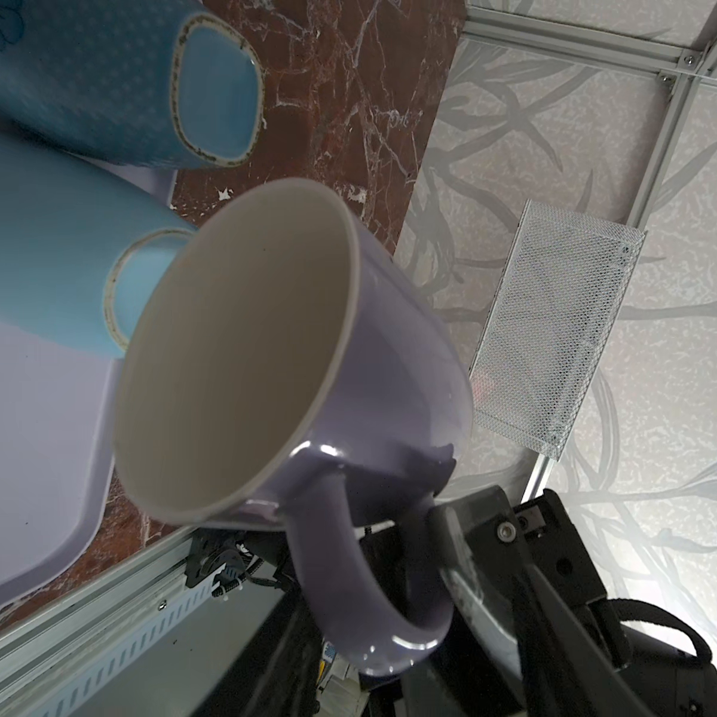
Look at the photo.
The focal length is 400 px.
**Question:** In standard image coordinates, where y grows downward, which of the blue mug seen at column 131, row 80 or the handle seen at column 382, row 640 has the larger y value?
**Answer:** the handle

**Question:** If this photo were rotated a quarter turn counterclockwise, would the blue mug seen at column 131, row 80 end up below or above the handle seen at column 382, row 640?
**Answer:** below

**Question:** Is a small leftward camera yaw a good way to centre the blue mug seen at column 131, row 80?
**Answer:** yes

